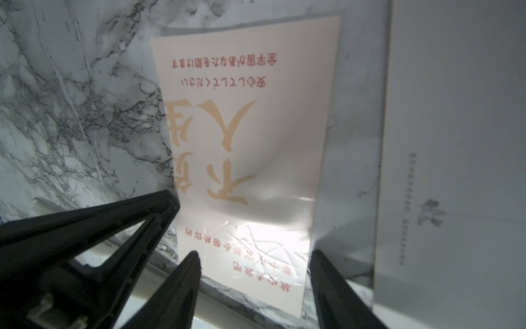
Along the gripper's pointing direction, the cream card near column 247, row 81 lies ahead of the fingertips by 1.4 inches.
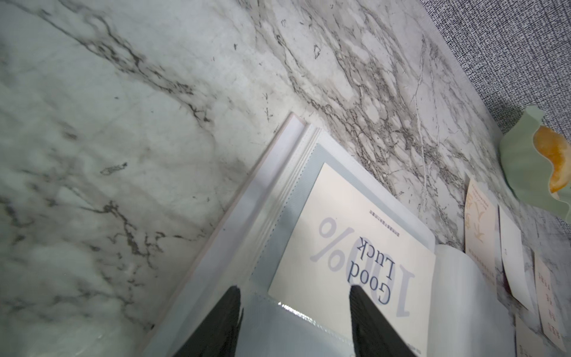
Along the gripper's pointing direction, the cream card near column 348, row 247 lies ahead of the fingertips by 1.8 inches.
